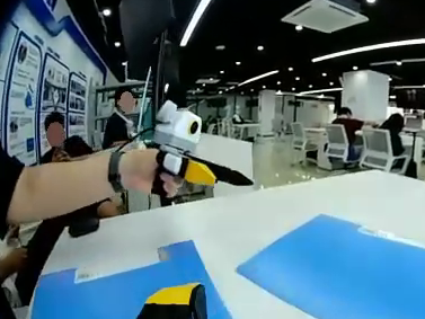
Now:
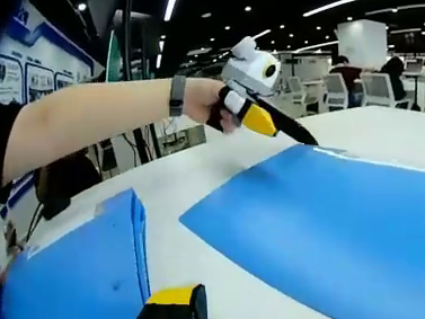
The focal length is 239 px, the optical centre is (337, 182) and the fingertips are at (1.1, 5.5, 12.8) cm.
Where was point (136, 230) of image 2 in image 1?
[200, 275]
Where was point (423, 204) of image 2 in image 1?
[417, 272]
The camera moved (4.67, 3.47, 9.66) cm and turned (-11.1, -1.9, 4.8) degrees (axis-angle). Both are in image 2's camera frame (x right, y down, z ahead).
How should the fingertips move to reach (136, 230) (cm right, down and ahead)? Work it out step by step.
Same point in image 1: (200, 275)
Lens distortion: too large to triangulate
Depth by eye ≈ 17.6 cm
Right of the camera ≈ -20.6 cm
Down from the camera ≈ 5.0 cm
From the fingertips = (right, down, depth) - fingertips = (-20.6, 5.0, 17.6) - (1.1, 5.5, 12.8) = (-21.7, -0.5, 4.8) cm
Between the fingers? no
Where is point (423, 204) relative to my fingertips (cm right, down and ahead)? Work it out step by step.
Same point in image 1: (417, 272)
Lens distortion: too large to triangulate
Depth by eye ≈ 22.8 cm
Right of the camera ≈ 8.6 cm
Down from the camera ≈ 2.2 cm
From the fingertips = (right, down, depth) - fingertips = (8.6, 2.2, 22.8) - (1.1, 5.5, 12.8) = (7.5, -3.3, 10.0) cm
Between the fingers? no
